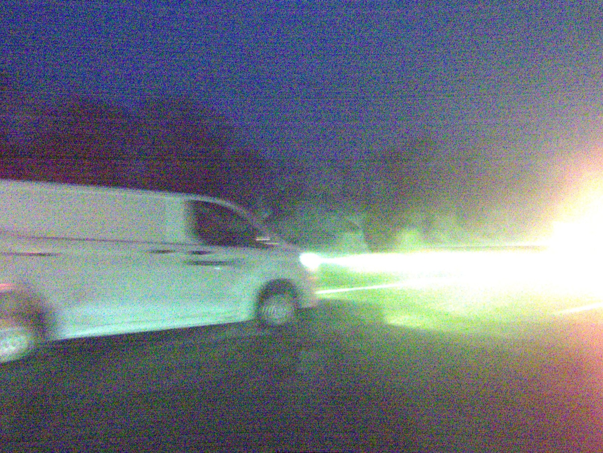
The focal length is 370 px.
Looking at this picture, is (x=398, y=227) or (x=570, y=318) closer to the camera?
(x=570, y=318)

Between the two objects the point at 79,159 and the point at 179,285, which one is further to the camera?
the point at 79,159

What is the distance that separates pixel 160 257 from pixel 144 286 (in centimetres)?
44

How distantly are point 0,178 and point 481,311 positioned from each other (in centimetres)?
723

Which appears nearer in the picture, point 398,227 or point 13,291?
point 13,291

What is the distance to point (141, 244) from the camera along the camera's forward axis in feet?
15.5

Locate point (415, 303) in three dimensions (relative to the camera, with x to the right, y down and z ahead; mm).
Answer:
(2290, 1468, 7297)

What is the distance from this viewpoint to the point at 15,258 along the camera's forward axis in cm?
396

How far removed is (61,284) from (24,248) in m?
0.51

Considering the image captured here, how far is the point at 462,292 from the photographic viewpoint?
844cm

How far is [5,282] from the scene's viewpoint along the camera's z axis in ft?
12.8

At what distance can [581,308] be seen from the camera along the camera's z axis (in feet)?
22.7

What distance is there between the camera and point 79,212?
429cm

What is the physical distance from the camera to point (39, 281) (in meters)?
4.05

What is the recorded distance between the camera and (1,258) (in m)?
3.90

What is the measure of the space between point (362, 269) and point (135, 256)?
7318 millimetres

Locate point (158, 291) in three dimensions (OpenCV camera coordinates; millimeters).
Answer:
(-1760, 777, 4655)

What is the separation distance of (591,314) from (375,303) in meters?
3.80

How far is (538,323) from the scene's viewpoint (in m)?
5.90

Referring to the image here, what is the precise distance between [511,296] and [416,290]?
6.74ft

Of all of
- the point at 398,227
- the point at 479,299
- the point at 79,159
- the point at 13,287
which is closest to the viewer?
the point at 13,287

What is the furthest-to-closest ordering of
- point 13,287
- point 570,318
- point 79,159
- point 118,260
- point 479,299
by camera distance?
point 79,159 > point 479,299 > point 570,318 > point 118,260 > point 13,287

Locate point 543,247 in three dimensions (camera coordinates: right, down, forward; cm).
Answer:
(1072, 87, 1601)
